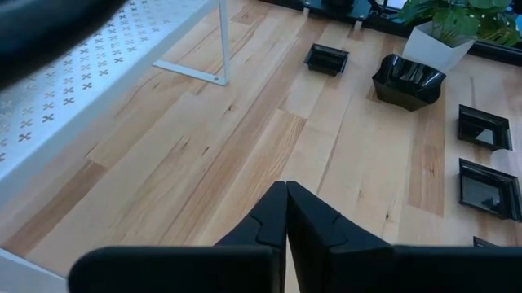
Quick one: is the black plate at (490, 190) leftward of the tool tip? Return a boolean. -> false
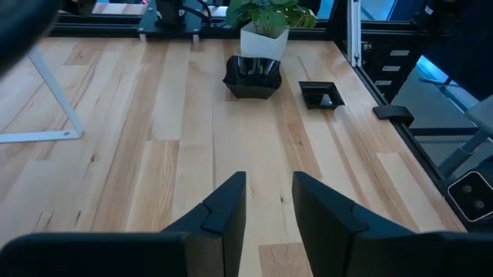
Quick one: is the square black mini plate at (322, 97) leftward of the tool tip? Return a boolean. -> false
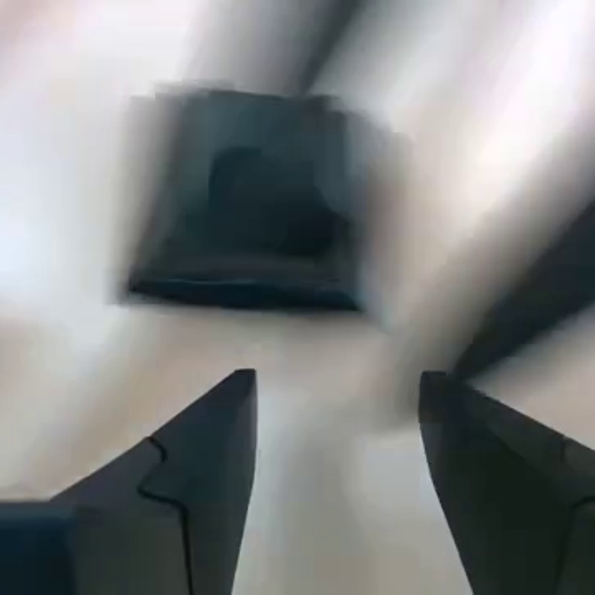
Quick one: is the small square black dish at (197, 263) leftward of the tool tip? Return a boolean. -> true
